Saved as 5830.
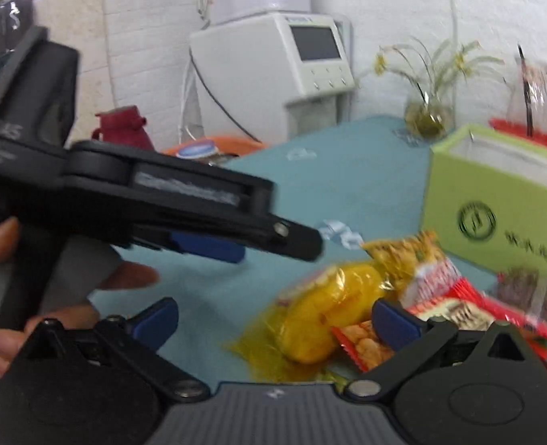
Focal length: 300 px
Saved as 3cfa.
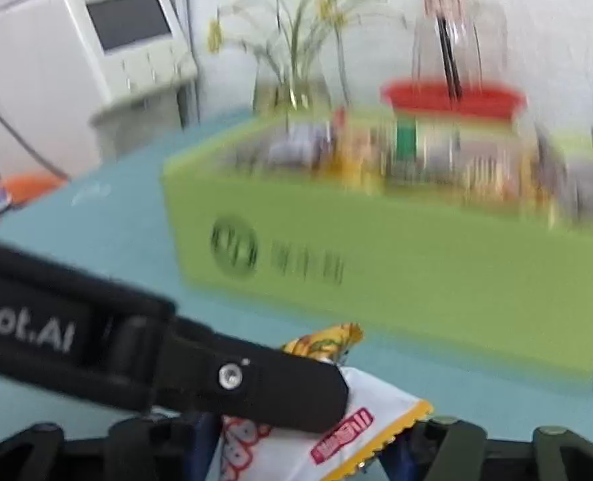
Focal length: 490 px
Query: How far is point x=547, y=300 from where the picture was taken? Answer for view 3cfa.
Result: 22.0 cm or so.
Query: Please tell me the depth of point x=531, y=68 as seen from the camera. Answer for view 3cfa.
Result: Its depth is about 61.1 cm.
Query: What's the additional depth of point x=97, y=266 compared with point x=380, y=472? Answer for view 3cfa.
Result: Around 19.3 cm deeper.
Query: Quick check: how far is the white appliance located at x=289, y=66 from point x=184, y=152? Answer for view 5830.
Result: I get 35.5 cm.
